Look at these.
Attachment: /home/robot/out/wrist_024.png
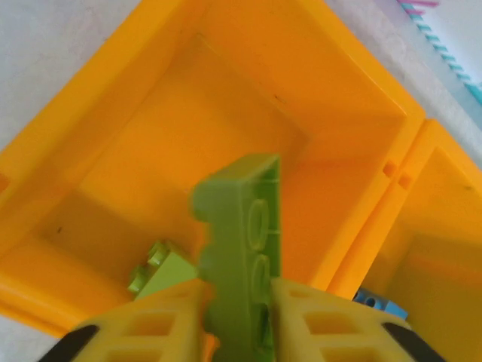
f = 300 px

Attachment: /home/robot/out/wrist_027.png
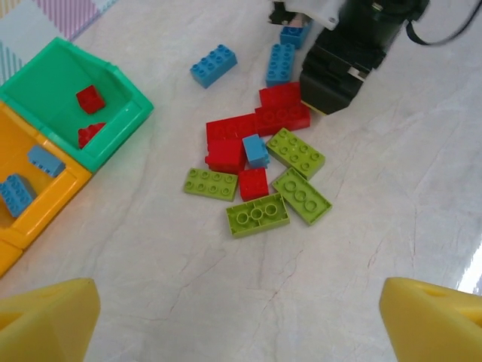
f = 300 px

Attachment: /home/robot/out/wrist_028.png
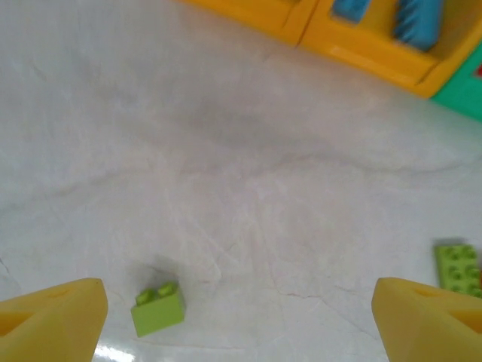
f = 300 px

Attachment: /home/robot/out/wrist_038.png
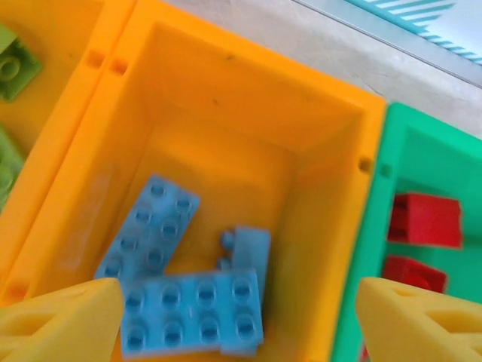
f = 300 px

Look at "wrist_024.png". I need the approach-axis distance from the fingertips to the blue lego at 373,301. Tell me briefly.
About 72 mm.
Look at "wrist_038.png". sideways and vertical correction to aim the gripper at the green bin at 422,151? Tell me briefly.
About 97 mm right and 19 mm up.
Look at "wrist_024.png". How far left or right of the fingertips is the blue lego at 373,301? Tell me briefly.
Roughly 90 mm right for the blue lego at 373,301.
